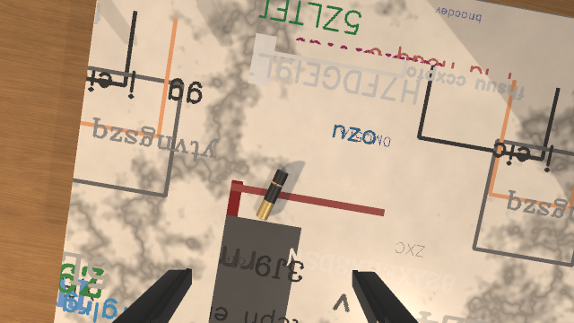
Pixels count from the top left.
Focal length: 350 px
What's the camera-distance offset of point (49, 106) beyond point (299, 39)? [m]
0.799
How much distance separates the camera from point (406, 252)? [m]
0.310
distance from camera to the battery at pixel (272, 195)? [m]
0.295
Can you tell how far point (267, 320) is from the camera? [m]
0.313
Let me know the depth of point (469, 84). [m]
0.300
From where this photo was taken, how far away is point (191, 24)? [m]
0.294
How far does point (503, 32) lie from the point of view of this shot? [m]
0.297
